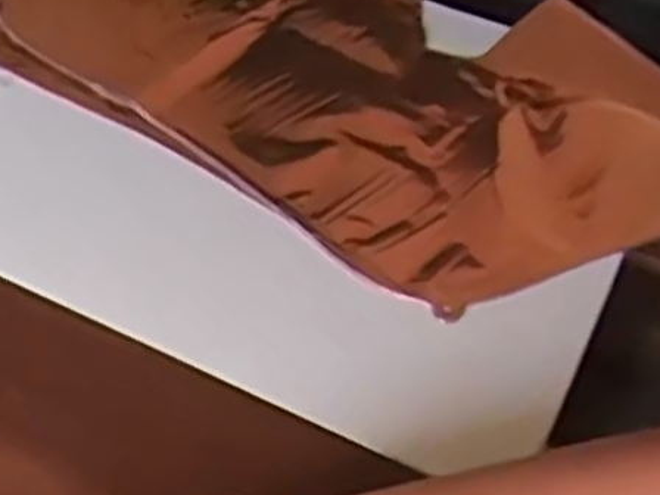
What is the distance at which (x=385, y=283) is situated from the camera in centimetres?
51.9

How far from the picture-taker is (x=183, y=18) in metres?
0.653

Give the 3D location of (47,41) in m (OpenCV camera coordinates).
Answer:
(-0.172, -0.125, 0.632)

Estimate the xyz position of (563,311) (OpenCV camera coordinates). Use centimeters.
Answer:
(10.6, 3.0, 50.5)

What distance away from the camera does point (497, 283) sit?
1.777 ft

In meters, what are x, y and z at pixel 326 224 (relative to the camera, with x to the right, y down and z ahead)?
(-0.003, -0.012, 0.565)

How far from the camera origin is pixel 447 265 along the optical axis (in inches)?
21.52

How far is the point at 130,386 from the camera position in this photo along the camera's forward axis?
46.0 cm

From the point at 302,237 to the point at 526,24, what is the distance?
232 mm

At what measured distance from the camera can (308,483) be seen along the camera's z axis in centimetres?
44.1

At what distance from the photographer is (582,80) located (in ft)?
2.202

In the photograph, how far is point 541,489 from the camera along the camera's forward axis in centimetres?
35.2

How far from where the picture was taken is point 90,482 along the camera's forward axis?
0.427 m
